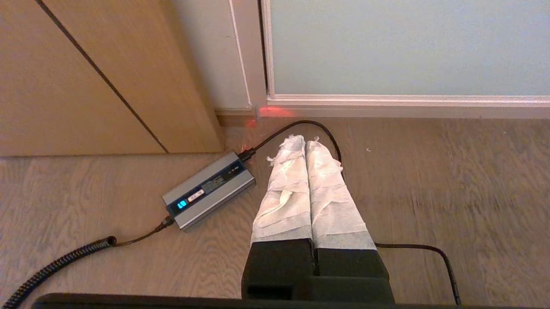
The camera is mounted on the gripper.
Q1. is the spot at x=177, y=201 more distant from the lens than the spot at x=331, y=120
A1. no

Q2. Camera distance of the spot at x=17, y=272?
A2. about 68.2 centimetres

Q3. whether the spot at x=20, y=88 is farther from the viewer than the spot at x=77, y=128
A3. no

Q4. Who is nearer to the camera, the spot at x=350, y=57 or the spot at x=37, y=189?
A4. the spot at x=350, y=57

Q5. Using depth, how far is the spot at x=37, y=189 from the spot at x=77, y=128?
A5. about 27.2 centimetres

